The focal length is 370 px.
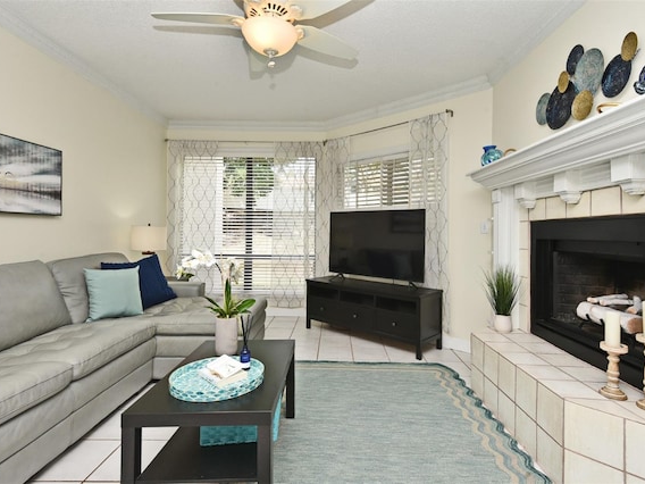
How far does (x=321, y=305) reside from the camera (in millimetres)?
4286

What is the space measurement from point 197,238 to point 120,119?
166cm

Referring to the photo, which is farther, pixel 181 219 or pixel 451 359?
pixel 181 219

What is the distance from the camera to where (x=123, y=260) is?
3.56m

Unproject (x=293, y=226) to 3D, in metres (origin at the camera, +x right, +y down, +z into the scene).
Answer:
(-0.38, -0.20, 4.92)

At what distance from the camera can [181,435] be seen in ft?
5.76

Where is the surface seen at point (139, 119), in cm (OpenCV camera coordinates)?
(-213, -142, 433)

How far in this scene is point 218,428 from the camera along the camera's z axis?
1.68 metres

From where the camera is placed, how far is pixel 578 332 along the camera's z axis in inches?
84.4

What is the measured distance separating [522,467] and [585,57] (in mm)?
2269

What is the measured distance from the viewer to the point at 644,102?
1.31m

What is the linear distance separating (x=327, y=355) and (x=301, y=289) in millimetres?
1571

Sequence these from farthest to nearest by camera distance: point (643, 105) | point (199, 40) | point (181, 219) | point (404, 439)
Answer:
point (181, 219) → point (199, 40) → point (404, 439) → point (643, 105)

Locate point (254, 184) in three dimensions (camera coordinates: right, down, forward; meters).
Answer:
(-0.91, -0.77, 4.99)

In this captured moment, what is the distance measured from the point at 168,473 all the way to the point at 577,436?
168 cm

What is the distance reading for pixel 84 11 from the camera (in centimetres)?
253

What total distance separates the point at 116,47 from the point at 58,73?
0.57m

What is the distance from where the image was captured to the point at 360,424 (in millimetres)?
2161

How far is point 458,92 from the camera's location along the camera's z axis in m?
3.64

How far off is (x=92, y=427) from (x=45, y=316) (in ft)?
2.68

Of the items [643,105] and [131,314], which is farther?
[131,314]

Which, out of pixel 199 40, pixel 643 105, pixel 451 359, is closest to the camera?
pixel 643 105

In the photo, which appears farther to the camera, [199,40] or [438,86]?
[438,86]
